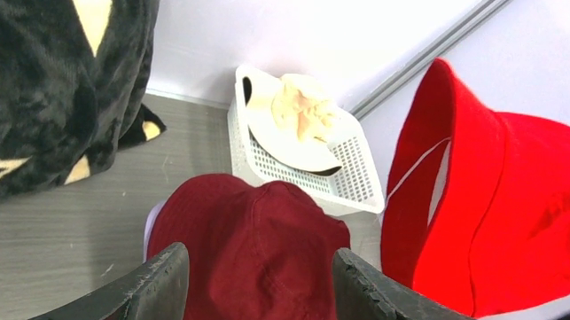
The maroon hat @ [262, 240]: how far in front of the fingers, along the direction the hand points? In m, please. 0.105
